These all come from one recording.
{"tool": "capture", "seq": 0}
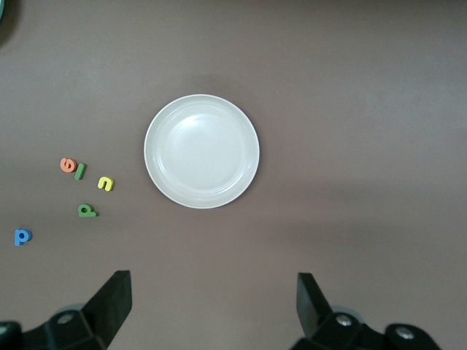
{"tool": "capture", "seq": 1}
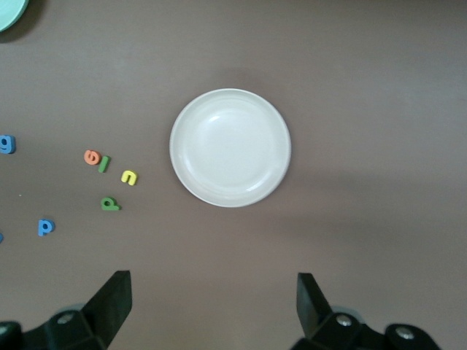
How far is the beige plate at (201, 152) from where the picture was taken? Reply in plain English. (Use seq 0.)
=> 20.0 inches from the camera.
